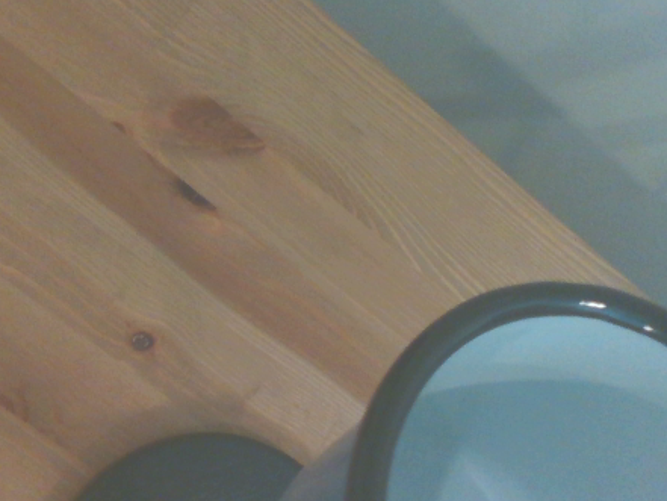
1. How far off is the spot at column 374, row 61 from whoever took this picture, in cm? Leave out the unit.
52.4
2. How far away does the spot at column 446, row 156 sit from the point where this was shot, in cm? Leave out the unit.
53.3
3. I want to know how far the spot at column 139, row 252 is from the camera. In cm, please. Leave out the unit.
44.6
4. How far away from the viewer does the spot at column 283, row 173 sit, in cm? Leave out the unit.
48.7
